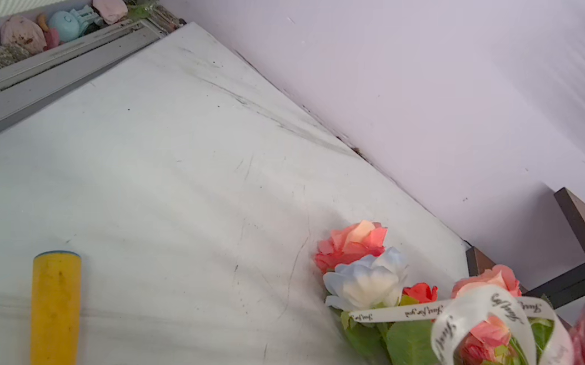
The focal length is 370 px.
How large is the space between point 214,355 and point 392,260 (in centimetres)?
16.0

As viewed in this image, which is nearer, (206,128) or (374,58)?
(206,128)

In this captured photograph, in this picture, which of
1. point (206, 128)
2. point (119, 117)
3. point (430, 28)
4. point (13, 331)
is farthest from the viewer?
point (430, 28)

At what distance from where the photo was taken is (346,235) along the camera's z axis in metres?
0.395

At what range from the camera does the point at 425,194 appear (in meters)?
0.599

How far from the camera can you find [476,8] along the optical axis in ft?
1.532

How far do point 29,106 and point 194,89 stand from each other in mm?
177

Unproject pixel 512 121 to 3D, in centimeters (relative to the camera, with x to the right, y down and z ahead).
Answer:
(29.4, -7.4, 51.3)

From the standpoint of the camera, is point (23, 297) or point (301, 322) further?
point (301, 322)

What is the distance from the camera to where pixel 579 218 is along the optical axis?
0.461 metres

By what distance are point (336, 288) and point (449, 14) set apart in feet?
1.151

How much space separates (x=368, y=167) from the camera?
1.918ft

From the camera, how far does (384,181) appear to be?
0.587 m

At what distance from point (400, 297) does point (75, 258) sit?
0.825 ft

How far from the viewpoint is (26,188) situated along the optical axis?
0.872 ft

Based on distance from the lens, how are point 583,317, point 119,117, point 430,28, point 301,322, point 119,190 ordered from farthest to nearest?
point 430,28 > point 119,117 > point 301,322 > point 119,190 > point 583,317

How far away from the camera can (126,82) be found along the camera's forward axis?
393 millimetres

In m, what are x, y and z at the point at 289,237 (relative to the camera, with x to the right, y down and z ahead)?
(-0.004, 0.055, 0.391)

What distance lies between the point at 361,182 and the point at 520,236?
273 mm

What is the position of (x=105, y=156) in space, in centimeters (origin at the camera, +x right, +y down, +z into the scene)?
(-16.0, -2.0, 32.2)

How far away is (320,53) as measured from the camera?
0.540m

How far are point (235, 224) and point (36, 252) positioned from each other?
16.3 centimetres
